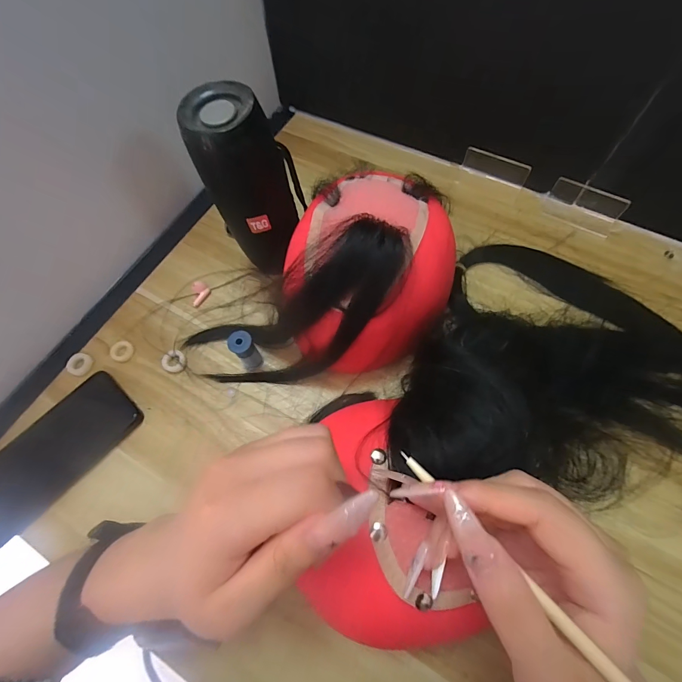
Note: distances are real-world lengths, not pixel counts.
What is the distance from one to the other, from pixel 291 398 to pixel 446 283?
0.19m

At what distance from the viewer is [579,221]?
1.399 feet

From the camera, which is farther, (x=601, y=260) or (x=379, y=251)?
(x=601, y=260)

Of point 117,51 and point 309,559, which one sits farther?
point 117,51

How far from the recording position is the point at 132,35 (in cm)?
32.9

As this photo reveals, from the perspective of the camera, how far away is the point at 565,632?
0.13 metres

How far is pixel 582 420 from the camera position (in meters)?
0.32

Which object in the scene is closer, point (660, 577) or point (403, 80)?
point (660, 577)

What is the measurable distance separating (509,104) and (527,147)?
0.07 m

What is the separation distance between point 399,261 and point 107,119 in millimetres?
302

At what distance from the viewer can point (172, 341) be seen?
1.271 ft

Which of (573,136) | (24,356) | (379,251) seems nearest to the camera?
(379,251)

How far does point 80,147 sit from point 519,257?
1.485 feet

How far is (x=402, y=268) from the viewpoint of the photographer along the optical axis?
274mm

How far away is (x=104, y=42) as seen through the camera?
30.2 centimetres

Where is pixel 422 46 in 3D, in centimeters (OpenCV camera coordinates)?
(12.9, -46.5, 55.3)

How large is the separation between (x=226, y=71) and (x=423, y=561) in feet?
1.85

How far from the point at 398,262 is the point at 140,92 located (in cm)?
32.4

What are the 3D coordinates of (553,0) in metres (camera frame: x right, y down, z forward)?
(0.302, -0.482, 0.496)

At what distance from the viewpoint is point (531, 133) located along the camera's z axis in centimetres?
57.9

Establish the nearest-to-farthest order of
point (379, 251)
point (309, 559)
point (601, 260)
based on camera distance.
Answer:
point (309, 559), point (379, 251), point (601, 260)

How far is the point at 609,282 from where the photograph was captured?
0.39 m

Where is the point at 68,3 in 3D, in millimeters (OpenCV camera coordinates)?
(-204, -253, 263)
